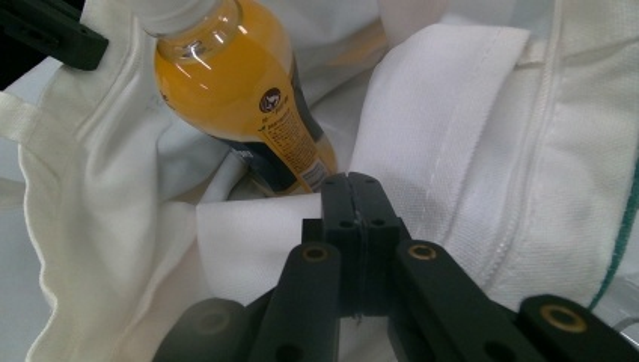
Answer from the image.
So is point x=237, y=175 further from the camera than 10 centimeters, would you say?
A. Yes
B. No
A. Yes
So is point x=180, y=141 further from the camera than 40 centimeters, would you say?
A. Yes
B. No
B. No
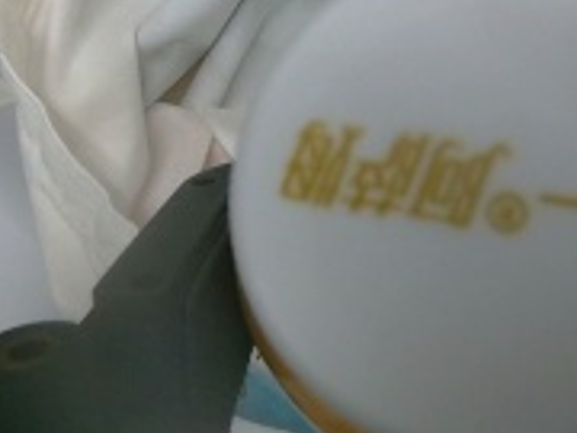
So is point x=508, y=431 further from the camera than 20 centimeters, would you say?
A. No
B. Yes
A. No
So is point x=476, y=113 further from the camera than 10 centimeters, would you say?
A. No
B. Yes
A. No
